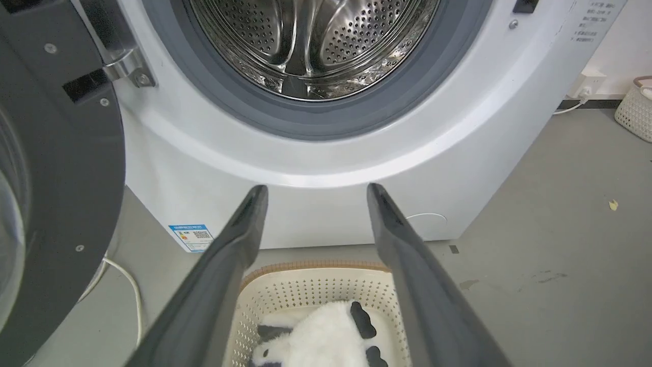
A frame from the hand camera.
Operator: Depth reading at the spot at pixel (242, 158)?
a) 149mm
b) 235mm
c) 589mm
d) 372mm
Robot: d)
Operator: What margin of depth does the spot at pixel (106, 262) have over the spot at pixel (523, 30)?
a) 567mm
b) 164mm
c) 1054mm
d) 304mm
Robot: d)
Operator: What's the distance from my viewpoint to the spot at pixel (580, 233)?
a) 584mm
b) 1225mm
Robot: a)
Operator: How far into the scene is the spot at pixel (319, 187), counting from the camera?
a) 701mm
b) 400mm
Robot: b)
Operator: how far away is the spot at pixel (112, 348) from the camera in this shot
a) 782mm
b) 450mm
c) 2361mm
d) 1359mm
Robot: b)
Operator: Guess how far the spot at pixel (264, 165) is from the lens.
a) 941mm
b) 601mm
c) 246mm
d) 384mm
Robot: d)
